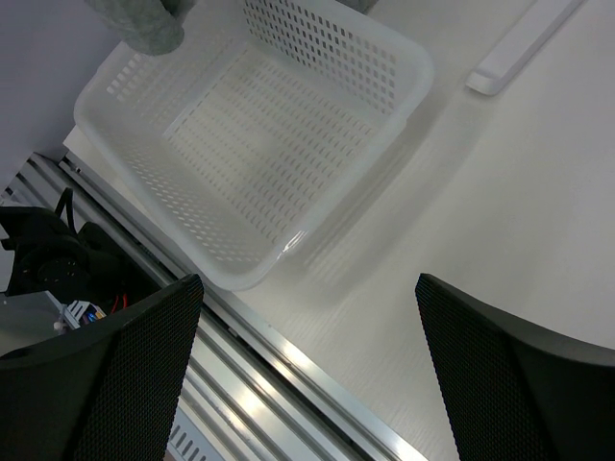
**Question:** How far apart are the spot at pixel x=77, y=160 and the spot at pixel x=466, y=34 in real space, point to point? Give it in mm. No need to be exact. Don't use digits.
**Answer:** Five hundred seventy-nine millimetres

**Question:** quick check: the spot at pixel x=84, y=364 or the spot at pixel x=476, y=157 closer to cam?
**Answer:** The spot at pixel x=84, y=364

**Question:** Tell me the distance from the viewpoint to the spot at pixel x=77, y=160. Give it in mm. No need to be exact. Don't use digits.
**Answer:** Five hundred eighty-eight millimetres

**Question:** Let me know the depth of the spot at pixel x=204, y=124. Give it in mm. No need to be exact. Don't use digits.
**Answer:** Five hundred three millimetres

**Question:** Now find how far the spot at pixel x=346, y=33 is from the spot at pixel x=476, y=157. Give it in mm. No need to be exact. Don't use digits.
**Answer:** One hundred seventy-five millimetres

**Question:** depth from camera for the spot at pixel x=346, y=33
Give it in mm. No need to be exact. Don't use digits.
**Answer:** Three hundred fifty-five millimetres

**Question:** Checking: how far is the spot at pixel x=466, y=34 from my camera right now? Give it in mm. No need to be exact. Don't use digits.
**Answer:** Four hundred thirteen millimetres

